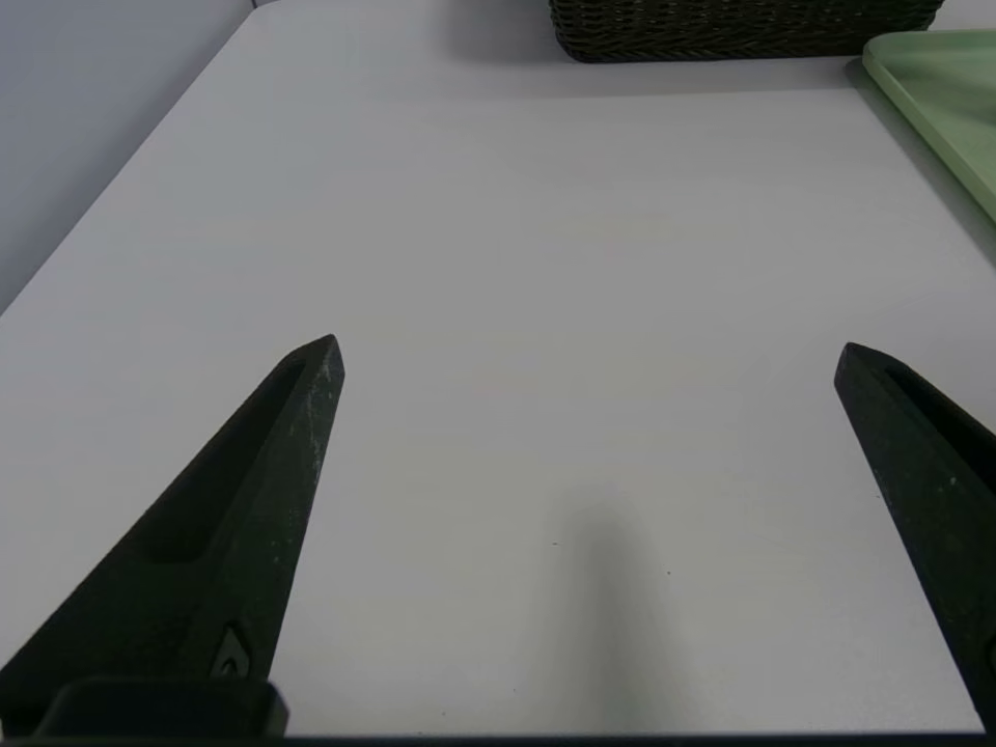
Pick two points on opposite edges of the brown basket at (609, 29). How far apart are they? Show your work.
Physical span ≈ 21.2 cm
Opposite edges: (556, 31), (892, 31)
Apparent span = 892 − 556 = 336 px
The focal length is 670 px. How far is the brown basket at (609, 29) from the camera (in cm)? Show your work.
Depth = focal length × physical span / apparent span = 670 × 21.2 / 336 = 42.3 cm
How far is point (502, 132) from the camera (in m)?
0.376
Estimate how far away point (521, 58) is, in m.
0.451
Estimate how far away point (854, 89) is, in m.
0.399
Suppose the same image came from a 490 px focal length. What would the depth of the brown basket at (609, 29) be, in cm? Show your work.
Depth = focal length × physical span / apparent span = 490 × 21.2 / 336 = 30.9 cm
